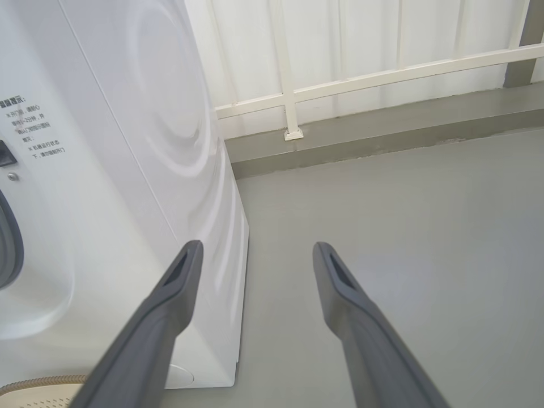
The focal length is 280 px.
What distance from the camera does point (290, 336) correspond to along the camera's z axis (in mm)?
520

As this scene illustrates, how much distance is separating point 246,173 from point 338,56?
501 mm

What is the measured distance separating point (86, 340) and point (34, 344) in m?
0.08

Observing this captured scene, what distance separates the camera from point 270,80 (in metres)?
0.96

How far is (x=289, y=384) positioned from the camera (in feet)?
1.48

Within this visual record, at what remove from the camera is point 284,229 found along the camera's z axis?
2.566 ft

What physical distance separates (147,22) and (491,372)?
2.175ft

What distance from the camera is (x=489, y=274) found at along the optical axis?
0.56 m

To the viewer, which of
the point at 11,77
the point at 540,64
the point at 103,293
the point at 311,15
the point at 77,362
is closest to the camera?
the point at 11,77

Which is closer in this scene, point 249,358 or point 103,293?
point 103,293

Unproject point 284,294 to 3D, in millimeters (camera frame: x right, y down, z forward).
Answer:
(27, 194, 602)

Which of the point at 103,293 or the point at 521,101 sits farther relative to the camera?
the point at 521,101

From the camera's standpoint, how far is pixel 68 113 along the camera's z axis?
18.4 cm

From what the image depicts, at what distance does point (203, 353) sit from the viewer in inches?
14.16

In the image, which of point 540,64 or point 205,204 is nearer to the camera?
point 205,204

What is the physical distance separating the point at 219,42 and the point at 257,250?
662 mm

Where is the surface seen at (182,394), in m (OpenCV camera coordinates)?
(-0.150, 0.323, 0.457)

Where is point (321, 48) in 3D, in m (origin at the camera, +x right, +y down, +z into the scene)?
(0.161, -0.513, 0.925)

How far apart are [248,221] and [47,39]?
698 millimetres

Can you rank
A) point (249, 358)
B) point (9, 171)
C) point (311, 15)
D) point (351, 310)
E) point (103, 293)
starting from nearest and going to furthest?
point (351, 310) → point (9, 171) → point (103, 293) → point (249, 358) → point (311, 15)

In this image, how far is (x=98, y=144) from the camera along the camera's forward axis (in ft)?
0.68

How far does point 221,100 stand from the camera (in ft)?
3.22

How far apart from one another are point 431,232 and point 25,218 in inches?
29.48
